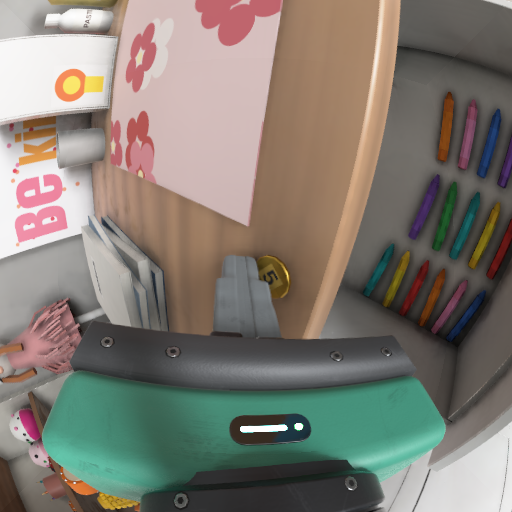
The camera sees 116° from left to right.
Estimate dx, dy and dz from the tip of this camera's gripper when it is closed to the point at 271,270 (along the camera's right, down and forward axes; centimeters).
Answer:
(2.1, 0.0, -1.4)

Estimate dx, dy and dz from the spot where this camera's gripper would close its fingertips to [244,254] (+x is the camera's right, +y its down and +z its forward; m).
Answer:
(0.004, -0.010, 0.003)

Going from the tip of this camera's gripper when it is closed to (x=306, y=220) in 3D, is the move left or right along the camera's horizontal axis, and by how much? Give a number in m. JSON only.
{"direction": "right", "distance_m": 0.038}

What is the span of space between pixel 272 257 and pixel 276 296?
2.5cm

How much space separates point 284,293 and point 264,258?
24 millimetres

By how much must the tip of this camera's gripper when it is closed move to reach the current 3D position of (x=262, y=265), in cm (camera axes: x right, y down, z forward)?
(1.6, -0.3, -0.9)

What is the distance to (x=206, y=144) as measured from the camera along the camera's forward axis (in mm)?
160

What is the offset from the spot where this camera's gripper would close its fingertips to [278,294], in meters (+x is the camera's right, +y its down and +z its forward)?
(0.025, 0.015, -0.012)

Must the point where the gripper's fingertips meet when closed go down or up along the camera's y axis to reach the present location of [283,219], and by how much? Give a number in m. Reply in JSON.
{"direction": "up", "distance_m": 0.029}

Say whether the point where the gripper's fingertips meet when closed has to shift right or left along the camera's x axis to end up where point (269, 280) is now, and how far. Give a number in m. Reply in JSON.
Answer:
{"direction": "right", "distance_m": 0.020}

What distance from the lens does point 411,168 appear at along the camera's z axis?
0.25 metres

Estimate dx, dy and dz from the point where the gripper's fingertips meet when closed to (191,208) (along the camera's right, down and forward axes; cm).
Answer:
(-4.0, -4.7, 3.1)

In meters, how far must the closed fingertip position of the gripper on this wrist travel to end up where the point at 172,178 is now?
0.10

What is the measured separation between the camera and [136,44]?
0.19m

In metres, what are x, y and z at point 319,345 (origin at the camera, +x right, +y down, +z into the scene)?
(0.021, 0.029, 0.078)

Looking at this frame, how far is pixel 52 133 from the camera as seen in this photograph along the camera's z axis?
310 mm

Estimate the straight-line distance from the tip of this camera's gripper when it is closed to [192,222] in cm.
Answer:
6.4

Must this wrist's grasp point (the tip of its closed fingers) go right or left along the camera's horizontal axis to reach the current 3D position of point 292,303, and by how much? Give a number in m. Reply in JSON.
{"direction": "right", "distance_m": 0.034}

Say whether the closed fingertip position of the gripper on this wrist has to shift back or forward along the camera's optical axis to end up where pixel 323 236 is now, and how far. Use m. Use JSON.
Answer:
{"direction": "back", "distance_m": 0.040}

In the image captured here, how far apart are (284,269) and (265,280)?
18 millimetres
